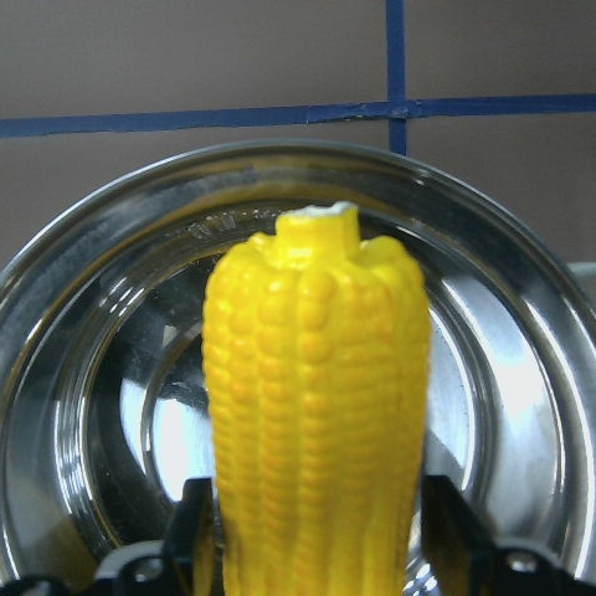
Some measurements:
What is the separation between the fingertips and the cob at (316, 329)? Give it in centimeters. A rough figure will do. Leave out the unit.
6

